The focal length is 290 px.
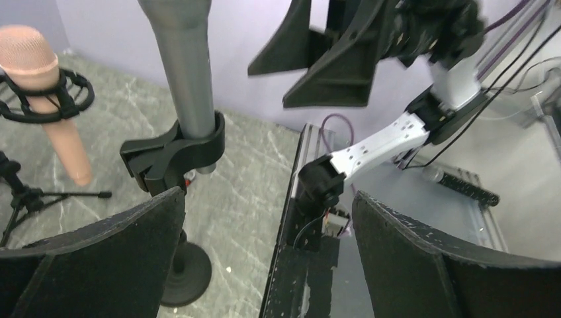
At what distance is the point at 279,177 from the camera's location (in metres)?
0.690

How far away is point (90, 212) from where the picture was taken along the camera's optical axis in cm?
51.7

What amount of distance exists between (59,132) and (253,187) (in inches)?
14.95

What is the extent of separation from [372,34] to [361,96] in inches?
2.13

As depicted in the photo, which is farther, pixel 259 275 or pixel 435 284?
pixel 259 275

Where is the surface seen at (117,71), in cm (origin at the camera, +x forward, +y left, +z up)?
(78.3, 44.9, 24.6)

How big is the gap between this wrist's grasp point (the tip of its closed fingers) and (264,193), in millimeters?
502

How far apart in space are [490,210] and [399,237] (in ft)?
3.045

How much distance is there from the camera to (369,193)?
0.733m

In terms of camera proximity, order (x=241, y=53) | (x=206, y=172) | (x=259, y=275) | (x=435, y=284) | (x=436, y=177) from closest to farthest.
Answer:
(x=435, y=284) → (x=206, y=172) → (x=259, y=275) → (x=241, y=53) → (x=436, y=177)

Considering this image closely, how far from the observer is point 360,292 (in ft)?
1.809

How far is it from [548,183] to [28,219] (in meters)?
1.595

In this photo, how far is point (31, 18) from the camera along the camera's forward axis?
2.198 feet

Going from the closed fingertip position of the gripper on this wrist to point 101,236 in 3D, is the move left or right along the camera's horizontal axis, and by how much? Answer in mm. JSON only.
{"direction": "left", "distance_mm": 47}

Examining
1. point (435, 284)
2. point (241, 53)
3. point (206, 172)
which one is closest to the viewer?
point (435, 284)

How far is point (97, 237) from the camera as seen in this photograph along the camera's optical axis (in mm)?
82

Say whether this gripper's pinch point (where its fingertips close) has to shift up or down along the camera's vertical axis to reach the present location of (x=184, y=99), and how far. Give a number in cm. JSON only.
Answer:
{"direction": "up", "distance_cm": 6.5}

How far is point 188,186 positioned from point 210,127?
1.248ft

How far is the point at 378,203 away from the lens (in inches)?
4.67

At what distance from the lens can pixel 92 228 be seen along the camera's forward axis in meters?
0.090

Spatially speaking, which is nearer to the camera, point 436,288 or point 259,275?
point 436,288

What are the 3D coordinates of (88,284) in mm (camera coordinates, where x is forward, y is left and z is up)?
(74, 50, -32)

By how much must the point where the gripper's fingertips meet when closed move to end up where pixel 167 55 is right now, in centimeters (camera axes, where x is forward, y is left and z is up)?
(3.8, 6.8, 8.7)

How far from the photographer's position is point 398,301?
3.60 inches

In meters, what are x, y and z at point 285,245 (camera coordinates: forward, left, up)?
(0.572, -0.011, -0.169)

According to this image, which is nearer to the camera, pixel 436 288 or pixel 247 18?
pixel 436 288

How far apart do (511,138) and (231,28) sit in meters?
0.974
